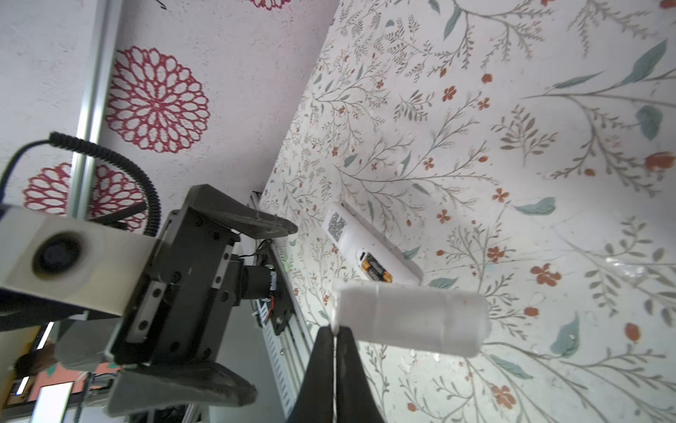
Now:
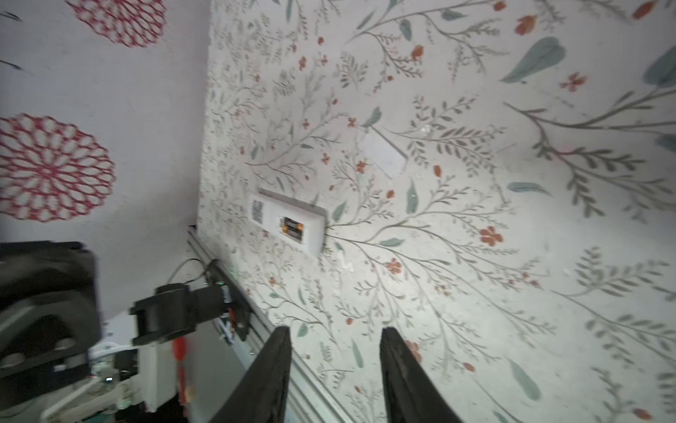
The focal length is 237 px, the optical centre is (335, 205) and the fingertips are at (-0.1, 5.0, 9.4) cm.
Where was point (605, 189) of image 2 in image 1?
out of view
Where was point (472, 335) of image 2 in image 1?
out of view
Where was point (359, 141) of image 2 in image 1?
[503, 223]
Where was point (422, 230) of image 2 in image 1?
[570, 386]
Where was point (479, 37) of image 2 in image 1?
out of view
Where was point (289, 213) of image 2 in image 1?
[377, 253]
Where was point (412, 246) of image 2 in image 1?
[543, 393]
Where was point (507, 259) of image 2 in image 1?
out of view
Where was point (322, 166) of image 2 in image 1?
[435, 222]
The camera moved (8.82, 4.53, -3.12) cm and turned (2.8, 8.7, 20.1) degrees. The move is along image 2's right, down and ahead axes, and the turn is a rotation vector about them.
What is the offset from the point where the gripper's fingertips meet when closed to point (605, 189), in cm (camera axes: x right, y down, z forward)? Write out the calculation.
In image 1: out of view, so can't triangulate
Depth ≈ 13.7 cm
Right of the camera = (x - centre x) * depth / focal length = (605 - 335) * 13.7 / 237 = 15.6 cm
Down from the camera = (y - centre y) * depth / focal length = (189 - 205) * 13.7 / 237 = -0.9 cm
From the fingertips = (right, down, depth) - fingertips = (15.6, -0.9, 13.7) - (-0.1, 5.0, 9.4) = (15.7, -5.9, 4.3) cm
Between the fingers? no
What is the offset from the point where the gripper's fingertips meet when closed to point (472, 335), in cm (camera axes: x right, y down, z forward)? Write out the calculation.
In image 1: out of view, so can't triangulate
Depth ≈ 18.6 cm
Right of the camera ≈ 10.8 cm
Down from the camera ≈ 9.6 cm
From the fingertips = (right, down, depth) - fingertips = (10.8, 9.6, 18.6) - (-0.1, 5.0, 9.4) = (10.9, 4.6, 9.2) cm
Between the fingers? no
